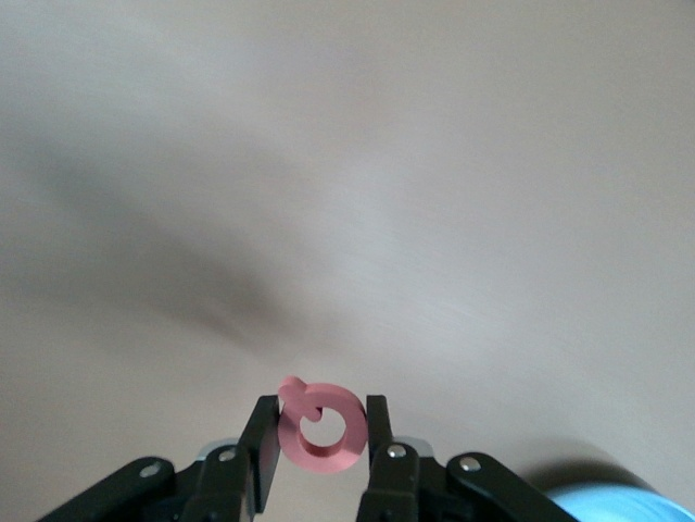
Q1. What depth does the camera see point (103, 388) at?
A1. 23.3 cm

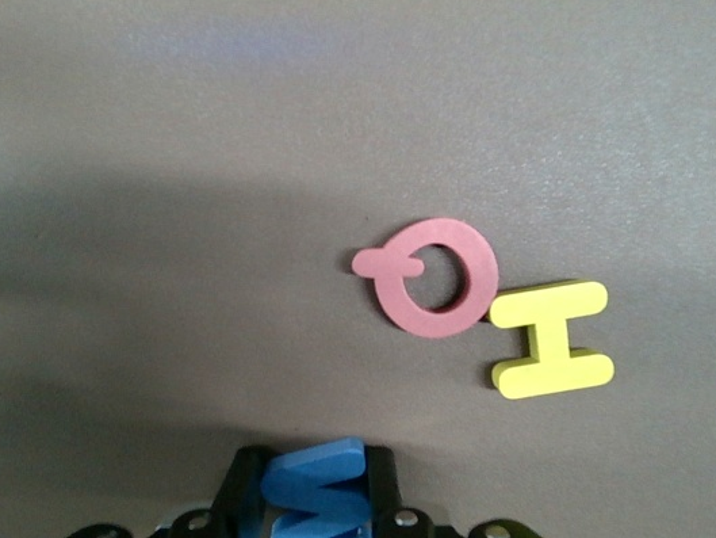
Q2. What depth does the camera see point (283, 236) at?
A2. 14.6 cm

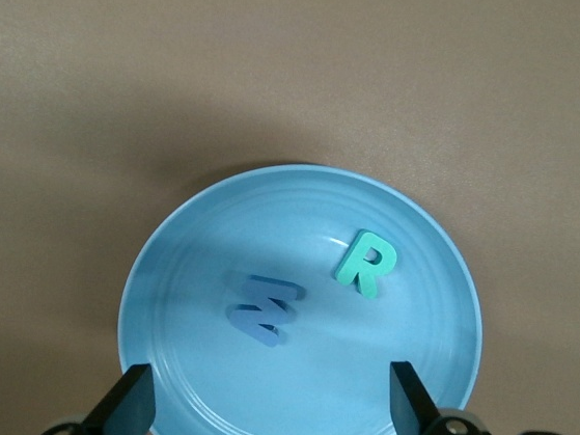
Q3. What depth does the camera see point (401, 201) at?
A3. 20.4 cm

